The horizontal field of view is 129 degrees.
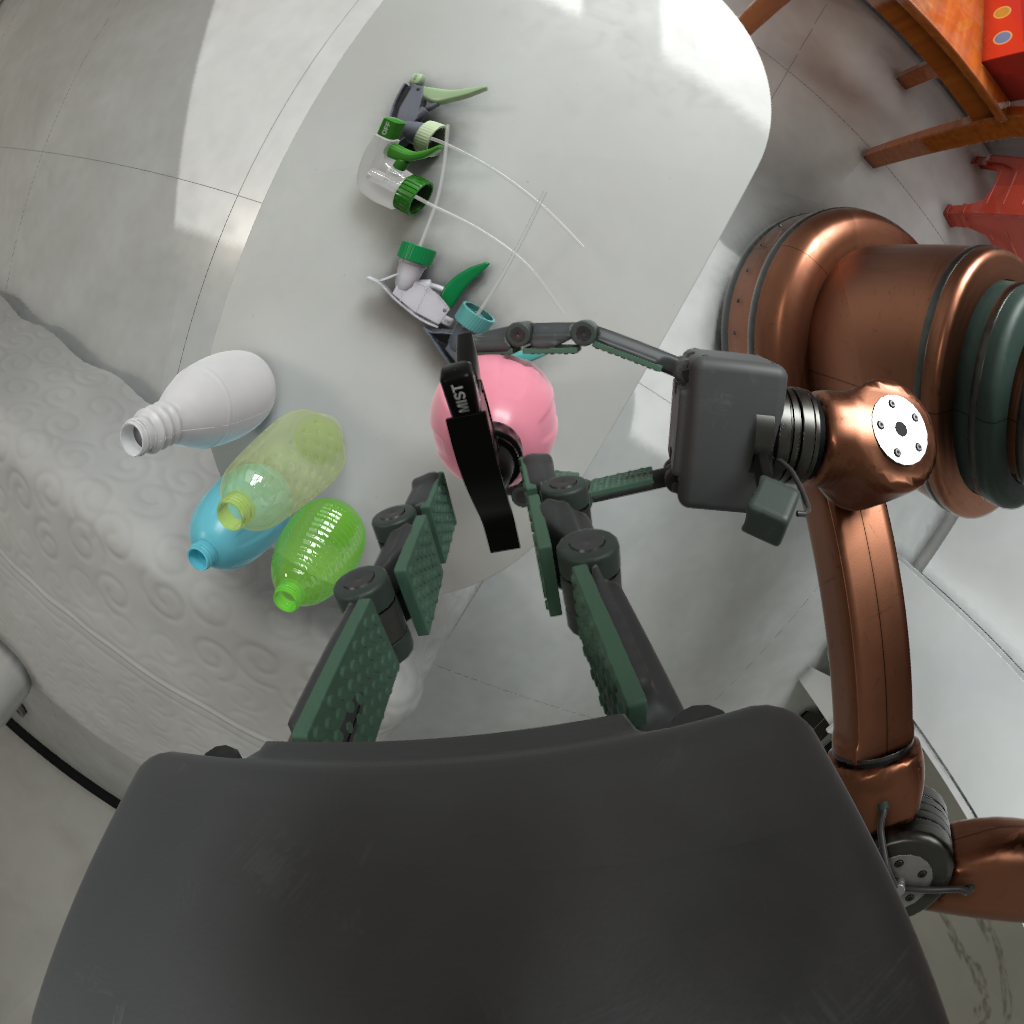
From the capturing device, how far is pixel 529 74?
0.275 m

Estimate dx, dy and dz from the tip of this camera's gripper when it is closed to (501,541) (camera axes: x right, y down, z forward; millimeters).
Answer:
(5, 14, 41)

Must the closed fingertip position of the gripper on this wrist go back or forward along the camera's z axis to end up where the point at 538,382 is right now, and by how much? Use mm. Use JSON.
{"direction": "forward", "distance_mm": 91}

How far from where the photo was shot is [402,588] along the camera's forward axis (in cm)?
12.1

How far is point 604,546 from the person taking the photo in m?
0.109

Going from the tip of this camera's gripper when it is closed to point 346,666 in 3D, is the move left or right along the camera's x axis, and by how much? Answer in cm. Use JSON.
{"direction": "left", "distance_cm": 2.6}

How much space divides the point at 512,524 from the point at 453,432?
0.206 feet

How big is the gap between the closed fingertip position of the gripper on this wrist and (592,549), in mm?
69

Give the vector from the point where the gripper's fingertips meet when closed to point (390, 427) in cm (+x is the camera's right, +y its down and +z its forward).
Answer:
(-10.6, -8.1, 25.0)

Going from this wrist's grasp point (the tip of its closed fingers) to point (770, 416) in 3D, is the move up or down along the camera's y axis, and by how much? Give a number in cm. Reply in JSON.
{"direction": "up", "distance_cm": 5.5}

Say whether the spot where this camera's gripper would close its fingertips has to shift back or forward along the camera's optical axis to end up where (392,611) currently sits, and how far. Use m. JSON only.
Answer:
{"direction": "back", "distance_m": 0.054}

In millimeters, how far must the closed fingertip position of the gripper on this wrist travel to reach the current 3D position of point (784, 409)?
190

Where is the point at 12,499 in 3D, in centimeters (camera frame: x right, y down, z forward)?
(-89.4, -2.2, 46.0)

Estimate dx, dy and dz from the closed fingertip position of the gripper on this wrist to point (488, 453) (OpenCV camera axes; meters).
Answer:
(0.002, -0.021, -0.008)

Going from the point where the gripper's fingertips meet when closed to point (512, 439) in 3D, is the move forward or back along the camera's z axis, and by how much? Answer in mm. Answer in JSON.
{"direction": "forward", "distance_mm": 43}

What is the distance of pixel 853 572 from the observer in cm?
26.7

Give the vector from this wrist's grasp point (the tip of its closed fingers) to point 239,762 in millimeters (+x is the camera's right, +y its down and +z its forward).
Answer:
(-26, 33, -124)

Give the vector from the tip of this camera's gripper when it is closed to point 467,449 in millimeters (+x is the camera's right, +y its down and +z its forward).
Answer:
(-6, -22, -10)

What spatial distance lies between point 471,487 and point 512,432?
0.057 m

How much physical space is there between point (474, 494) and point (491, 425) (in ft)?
0.103
